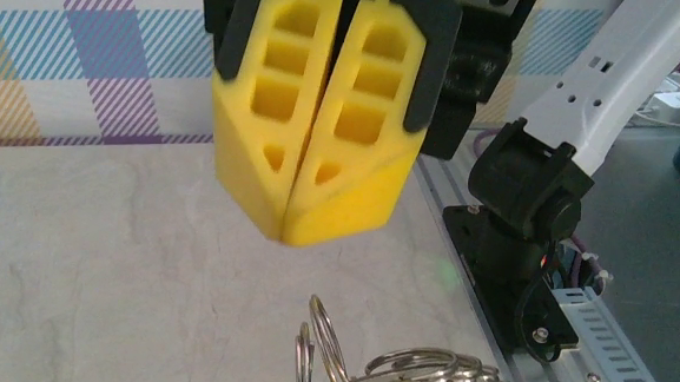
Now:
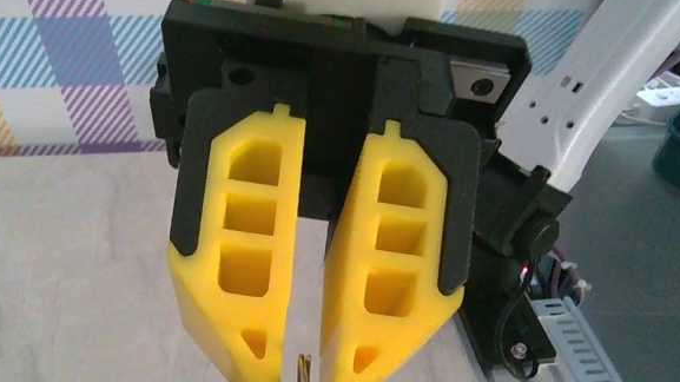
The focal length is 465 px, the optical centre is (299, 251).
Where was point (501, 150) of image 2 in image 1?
[528, 128]
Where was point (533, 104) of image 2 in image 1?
[560, 84]
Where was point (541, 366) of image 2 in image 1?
[563, 351]
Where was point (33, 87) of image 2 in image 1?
[61, 79]
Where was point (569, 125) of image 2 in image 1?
[597, 103]
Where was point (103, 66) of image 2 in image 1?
[129, 59]
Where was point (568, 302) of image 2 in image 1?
[589, 291]
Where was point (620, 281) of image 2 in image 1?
[643, 272]
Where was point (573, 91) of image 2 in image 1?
[602, 70]
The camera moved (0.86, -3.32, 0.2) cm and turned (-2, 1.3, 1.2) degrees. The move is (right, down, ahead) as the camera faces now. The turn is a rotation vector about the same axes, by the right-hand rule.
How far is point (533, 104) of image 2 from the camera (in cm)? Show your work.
Same point in image 1: (560, 84)
Lens distortion: small
Corrected for the turn = (560, 84) rotated by (2, -1.3, -1.2) degrees = (546, 62)
Parallax in y = 62 − 104 = -42 px
Pixels from centre = 62 − 251 = -189 px
Depth = (focal length × move down − pixels from centre × move ahead) ÷ parallax = (465 × (-3.32) − (-189) × 0.2) ÷ (-42) = (-1543.8 − (-37.8)) ÷ (-42) = -1506 ÷ (-42) = 35.9 cm
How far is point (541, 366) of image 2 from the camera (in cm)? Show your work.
Same point in image 1: (563, 351)
Lens distortion: small
Corrected for the turn = (563, 351) rotated by (2, -1.3, -1.2) degrees = (549, 328)
Parallax in y = 328 − 366 = -38 px
Pixels from centre = 328 − 251 = 77 px
Depth = (focal length × move down − pixels from centre × move ahead) ÷ parallax = (465 × (-3.32) − 77 × 0.2) ÷ (-38) = (-1543.8 − 15.4) ÷ (-38) = -1559.2 ÷ (-38) = 41.0 cm
